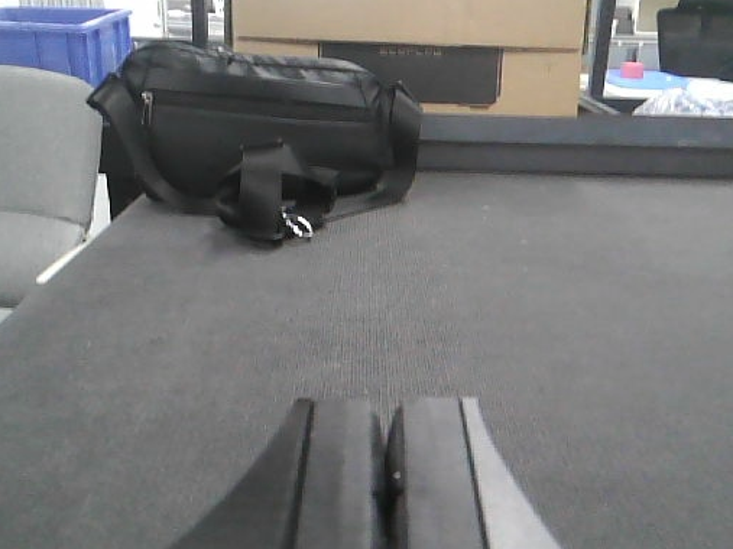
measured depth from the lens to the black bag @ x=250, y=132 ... 29.8 inches
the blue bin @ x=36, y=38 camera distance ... 53.0 inches
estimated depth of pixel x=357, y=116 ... 30.9 inches
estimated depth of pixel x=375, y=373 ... 17.5 inches
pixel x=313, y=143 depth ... 30.4 inches
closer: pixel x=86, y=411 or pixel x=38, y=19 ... pixel x=86, y=411
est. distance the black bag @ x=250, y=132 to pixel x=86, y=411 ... 16.5 inches
